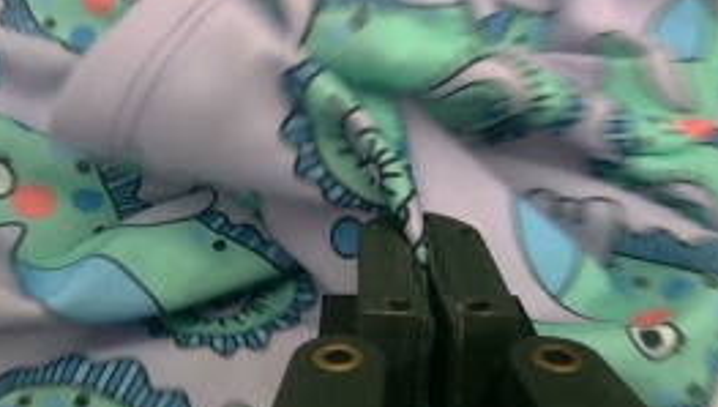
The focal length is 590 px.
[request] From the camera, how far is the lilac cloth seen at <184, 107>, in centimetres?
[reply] 10.6 cm
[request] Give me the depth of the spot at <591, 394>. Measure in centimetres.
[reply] 6.4 cm
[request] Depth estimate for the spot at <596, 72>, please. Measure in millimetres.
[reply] 161 mm
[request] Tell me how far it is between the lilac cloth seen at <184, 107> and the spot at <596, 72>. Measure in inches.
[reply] 4.4 in
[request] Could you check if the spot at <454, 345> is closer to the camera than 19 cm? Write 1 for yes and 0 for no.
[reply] 1
